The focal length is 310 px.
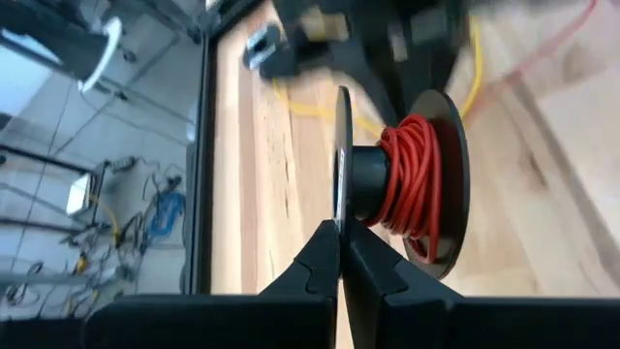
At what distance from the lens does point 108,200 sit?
95.03 inches

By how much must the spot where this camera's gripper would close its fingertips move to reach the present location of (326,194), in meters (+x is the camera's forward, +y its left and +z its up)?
(0.200, -0.004, 0.003)

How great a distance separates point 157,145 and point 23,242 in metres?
1.503

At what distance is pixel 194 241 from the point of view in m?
0.381

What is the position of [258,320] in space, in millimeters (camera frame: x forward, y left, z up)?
(34, 6, -15)

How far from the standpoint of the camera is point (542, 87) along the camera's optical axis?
225 mm

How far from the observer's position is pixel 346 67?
0.193 metres

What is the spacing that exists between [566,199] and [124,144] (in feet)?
9.881

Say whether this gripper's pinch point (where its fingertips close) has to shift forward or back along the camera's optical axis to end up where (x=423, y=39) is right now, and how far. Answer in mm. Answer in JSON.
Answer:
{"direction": "forward", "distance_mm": 55}

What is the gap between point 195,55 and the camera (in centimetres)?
235.2

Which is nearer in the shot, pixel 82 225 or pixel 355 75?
pixel 355 75

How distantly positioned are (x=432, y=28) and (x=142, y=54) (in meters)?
3.606

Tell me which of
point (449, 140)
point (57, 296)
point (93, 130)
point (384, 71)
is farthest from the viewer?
point (93, 130)

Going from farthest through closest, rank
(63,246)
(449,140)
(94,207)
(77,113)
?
(77,113) → (63,246) → (94,207) → (449,140)

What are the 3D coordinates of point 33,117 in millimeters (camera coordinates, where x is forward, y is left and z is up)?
(3938, 3543, 759)

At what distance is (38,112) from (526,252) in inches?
207.85

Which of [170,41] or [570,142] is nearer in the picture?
[570,142]

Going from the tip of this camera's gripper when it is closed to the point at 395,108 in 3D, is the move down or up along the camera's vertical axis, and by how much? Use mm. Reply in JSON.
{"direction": "up", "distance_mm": 61}

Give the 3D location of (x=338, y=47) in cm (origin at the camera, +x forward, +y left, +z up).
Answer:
(19.2, -1.6, 8.0)

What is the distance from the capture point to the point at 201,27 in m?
0.561

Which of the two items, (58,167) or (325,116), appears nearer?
(325,116)

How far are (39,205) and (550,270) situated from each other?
3.390m

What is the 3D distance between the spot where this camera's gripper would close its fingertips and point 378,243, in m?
0.030

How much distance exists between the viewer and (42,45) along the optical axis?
1367 mm

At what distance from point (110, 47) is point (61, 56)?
21.0cm

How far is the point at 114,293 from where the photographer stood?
6.410 feet

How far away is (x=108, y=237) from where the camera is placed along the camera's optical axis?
2.258m
